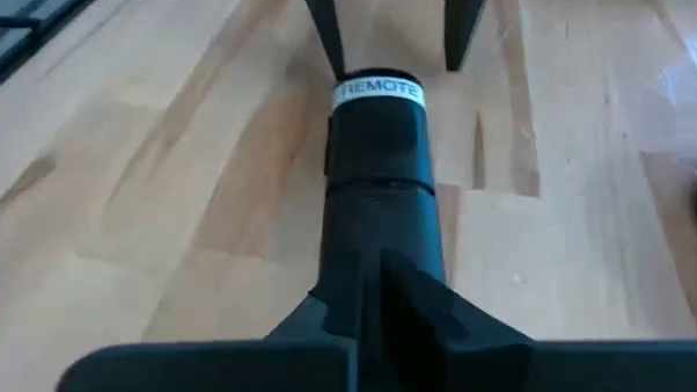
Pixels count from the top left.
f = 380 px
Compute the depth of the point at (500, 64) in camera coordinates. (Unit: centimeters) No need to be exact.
about 20 centimeters

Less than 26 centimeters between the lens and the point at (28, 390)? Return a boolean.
true

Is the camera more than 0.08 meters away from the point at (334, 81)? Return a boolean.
true

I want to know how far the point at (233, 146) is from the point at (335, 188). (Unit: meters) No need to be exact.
about 0.06 meters

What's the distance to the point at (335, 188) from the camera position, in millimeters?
about 134 millimeters

